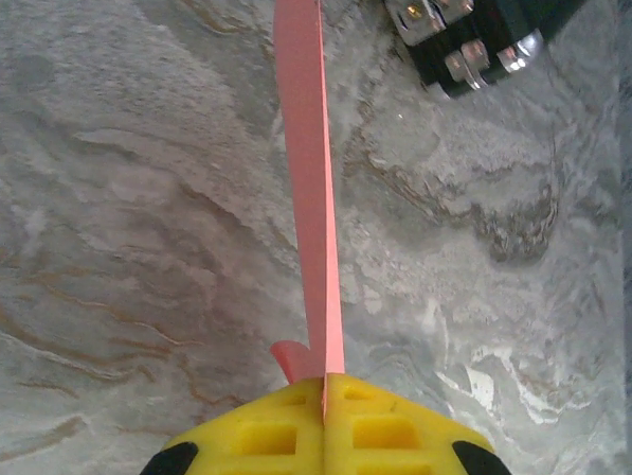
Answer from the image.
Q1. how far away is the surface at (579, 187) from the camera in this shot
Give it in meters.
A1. 0.363

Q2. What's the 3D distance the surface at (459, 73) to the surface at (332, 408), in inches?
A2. 7.8

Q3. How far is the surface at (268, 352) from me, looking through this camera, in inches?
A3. 7.2

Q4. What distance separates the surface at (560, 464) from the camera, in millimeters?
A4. 312

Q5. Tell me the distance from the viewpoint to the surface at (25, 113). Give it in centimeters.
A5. 13.9

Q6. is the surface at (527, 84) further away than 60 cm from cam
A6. nope

